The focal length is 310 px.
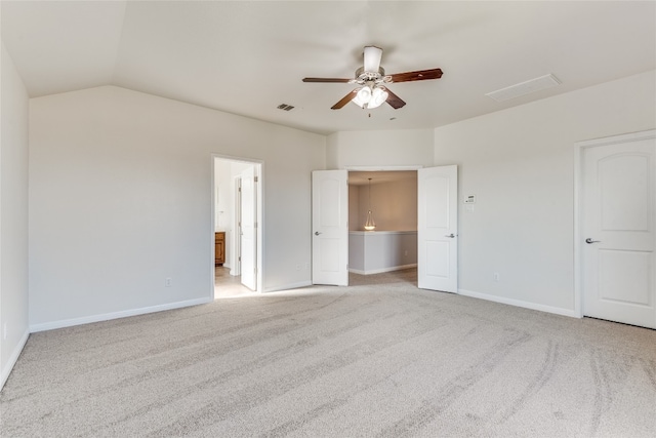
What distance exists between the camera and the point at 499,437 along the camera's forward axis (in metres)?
1.68

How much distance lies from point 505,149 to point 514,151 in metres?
0.11

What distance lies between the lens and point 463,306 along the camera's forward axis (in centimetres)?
416

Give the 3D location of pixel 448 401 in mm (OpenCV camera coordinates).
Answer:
(792, 1200, 2010)

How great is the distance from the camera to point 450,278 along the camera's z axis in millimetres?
4902

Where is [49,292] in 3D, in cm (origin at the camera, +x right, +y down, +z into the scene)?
(-297, 79, 326)

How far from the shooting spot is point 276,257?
16.6 feet

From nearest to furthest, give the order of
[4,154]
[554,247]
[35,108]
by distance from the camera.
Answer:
[4,154] < [35,108] < [554,247]

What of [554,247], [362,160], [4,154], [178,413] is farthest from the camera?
[362,160]

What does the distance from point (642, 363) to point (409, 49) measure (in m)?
3.30

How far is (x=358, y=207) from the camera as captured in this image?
10391mm

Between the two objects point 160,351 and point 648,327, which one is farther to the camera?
point 648,327

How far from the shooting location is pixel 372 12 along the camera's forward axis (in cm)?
225

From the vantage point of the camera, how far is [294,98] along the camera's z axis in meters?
3.92

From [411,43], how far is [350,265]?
4.95 m

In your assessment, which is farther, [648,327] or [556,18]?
[648,327]

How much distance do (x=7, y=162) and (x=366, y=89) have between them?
2958mm

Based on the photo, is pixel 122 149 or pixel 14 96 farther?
pixel 122 149

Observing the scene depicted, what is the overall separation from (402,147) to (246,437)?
15.3ft

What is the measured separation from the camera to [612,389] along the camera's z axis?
215 centimetres

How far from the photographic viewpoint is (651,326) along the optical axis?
10.8 feet

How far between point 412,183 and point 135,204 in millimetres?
7266

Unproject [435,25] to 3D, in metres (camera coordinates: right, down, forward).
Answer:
(0.84, -1.52, 2.40)
